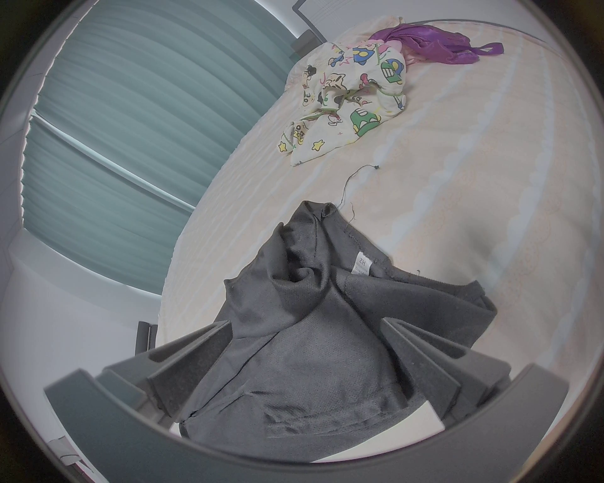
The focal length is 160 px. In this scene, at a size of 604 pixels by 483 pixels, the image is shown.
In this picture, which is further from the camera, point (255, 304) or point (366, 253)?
point (255, 304)

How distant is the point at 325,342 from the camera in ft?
0.395

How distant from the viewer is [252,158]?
1.722 ft

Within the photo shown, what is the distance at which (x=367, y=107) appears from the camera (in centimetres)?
18.0

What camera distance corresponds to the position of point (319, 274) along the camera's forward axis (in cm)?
14.1

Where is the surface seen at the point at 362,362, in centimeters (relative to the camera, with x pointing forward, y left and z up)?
(9.6, -4.3, -8.6)

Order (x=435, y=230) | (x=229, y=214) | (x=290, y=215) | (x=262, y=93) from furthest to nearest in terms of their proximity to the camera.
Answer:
(x=262, y=93)
(x=229, y=214)
(x=290, y=215)
(x=435, y=230)

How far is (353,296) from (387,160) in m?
0.149

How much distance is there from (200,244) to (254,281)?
0.461 metres

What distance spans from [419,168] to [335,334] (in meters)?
0.169

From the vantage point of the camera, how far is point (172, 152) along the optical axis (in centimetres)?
103.8

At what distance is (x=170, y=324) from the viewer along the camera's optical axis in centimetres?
51.3

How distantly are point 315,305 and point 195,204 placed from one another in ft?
5.565

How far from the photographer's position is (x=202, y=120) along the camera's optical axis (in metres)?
0.996

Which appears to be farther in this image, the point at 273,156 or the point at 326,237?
the point at 273,156

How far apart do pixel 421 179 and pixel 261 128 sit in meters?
0.792

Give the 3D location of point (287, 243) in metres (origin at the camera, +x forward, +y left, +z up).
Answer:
(0.185, 0.017, -0.002)

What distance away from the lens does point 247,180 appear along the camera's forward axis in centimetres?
44.5

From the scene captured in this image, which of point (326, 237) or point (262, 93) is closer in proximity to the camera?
point (326, 237)

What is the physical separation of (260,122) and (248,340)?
39.74 inches

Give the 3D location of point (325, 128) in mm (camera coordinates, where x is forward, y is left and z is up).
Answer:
(234, -38, 185)

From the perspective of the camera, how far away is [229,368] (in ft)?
0.595

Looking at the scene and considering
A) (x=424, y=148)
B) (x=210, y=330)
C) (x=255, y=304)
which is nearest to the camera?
(x=210, y=330)
